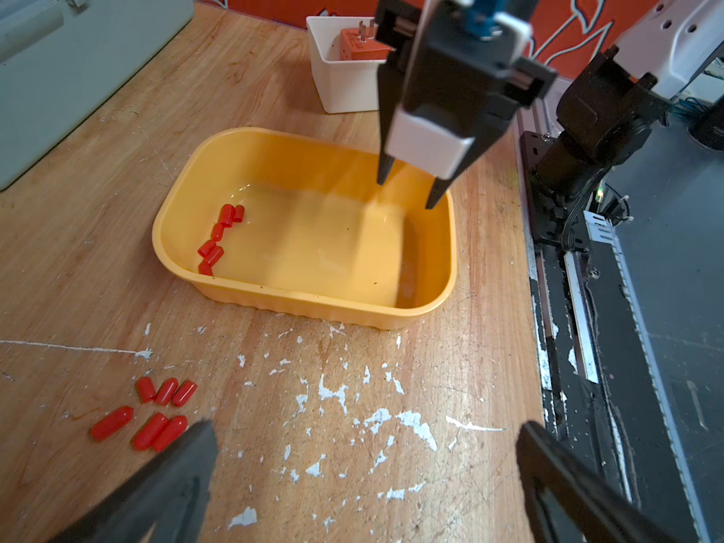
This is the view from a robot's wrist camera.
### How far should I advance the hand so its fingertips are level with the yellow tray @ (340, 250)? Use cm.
Close to 23.3 centimeters.

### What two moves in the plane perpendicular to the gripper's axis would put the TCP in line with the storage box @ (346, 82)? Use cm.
Move 2.0 centimeters left and 10.6 centimeters up.

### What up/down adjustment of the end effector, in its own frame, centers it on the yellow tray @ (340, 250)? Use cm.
The gripper should go 4.7 centimeters down.

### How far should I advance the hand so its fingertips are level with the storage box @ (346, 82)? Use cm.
Close to 39.6 centimeters.

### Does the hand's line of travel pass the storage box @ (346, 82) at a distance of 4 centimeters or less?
no

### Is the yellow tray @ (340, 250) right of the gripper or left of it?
My answer: left.

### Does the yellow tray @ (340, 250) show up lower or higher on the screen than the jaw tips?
The yellow tray @ (340, 250) is higher in the photo.

